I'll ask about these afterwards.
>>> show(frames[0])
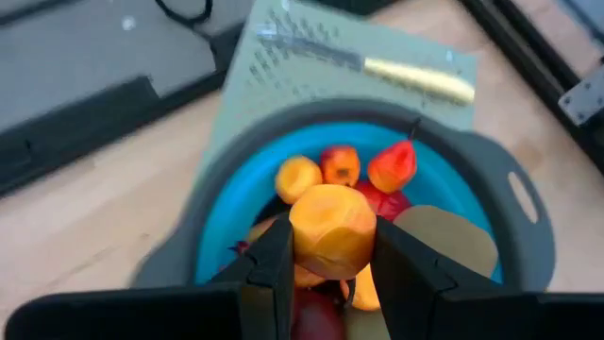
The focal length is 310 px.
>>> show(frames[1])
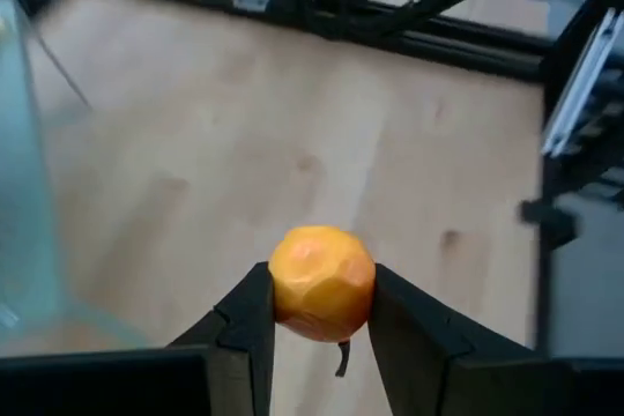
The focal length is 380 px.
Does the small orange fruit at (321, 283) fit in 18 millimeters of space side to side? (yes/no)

no

